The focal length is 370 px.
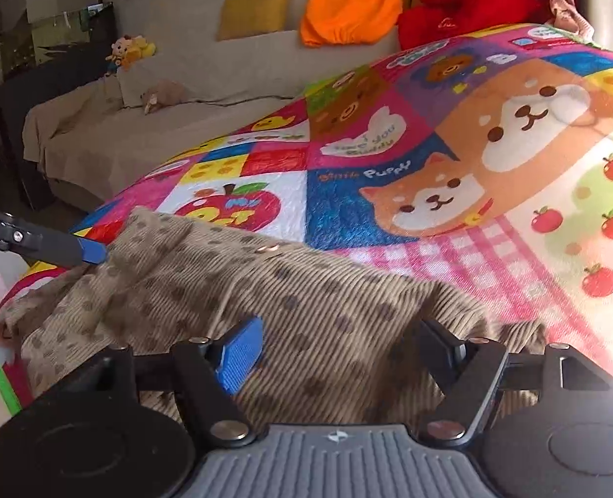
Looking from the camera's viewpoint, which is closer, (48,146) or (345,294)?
(345,294)

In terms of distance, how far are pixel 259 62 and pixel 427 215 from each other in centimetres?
123.8

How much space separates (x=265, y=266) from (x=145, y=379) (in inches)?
5.30

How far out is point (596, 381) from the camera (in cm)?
5.9

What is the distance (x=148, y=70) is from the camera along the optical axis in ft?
5.71

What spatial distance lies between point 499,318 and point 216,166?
0.45m

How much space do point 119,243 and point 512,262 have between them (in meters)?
0.31

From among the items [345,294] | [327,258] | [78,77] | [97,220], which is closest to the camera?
[345,294]

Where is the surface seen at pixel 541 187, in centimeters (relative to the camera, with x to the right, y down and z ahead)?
(21.0, -5.5, 27.8)

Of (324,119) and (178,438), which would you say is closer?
(178,438)

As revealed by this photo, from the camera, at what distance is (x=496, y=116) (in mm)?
364

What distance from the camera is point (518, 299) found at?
0.724 ft

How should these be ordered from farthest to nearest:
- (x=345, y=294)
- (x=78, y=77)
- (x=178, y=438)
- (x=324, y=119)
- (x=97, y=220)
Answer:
1. (x=78, y=77)
2. (x=324, y=119)
3. (x=97, y=220)
4. (x=345, y=294)
5. (x=178, y=438)

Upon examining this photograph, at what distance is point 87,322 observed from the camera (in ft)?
0.76

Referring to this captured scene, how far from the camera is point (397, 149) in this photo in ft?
1.60

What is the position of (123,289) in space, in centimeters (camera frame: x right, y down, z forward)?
(-13.3, 3.0, 24.3)

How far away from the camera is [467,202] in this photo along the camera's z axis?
1.089 feet

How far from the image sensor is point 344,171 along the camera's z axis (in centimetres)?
47.0

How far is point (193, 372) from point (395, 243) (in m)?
0.27

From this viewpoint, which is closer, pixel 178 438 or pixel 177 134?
pixel 178 438

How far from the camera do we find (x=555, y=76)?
0.33m

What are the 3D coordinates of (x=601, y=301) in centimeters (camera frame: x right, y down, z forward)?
(19.3, 3.7, 18.3)

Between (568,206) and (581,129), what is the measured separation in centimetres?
9.9
